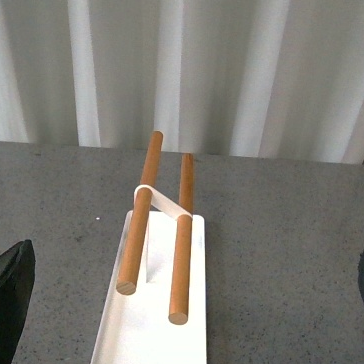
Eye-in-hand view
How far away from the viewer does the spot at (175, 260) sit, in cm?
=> Roughly 32.8 cm
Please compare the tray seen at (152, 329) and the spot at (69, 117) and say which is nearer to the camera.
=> The tray seen at (152, 329)
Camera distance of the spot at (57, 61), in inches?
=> Roughly 25.8 in
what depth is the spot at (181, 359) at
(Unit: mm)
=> Roughly 373 mm
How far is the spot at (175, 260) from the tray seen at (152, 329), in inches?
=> Roughly 4.3 in
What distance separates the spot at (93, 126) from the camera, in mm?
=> Roughly 694 mm
